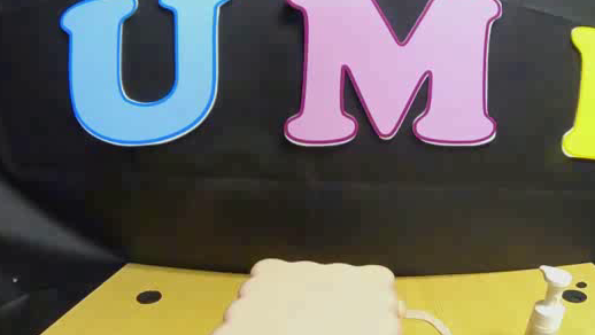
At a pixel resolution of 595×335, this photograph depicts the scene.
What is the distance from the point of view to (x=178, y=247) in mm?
714

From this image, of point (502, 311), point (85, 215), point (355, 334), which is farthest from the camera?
point (85, 215)

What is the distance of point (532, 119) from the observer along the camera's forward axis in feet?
1.91

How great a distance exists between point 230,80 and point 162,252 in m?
0.42

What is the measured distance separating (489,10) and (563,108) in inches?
10.33

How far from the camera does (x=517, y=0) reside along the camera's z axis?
527 millimetres

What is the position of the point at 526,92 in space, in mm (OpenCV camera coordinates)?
(416, -167, 572)

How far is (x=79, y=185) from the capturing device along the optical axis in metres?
0.67

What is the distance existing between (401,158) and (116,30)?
22.69 inches

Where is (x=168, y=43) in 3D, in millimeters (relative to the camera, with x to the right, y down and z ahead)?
(-225, -238, 567)

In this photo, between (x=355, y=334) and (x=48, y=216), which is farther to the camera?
(x=48, y=216)

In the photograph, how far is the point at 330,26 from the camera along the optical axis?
0.56m

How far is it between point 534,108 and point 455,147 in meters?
0.19

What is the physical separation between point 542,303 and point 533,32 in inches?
21.32

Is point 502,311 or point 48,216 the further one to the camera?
point 48,216

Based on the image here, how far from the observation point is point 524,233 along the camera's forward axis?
638 millimetres

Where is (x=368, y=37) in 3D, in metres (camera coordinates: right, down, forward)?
(0.108, -0.244, 0.559)

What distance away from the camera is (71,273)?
74.1 centimetres

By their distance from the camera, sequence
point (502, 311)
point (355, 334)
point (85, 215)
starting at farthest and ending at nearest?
point (85, 215), point (502, 311), point (355, 334)

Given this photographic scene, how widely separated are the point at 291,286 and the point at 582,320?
0.53 metres

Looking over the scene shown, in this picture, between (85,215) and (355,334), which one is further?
(85,215)

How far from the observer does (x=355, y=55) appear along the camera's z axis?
22.39 inches

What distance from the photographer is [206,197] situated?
0.66 meters
